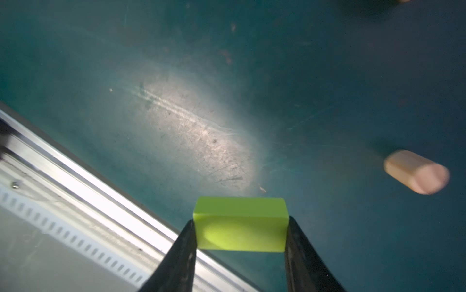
camera proximity the smooth tan cylinder at pixel 416,171 vs the lime green brick - the lime green brick
the lime green brick longest dimension - 5 cm
the smooth tan cylinder at pixel 416,171–the lime green brick at pixel 245,224 distance - 17 cm
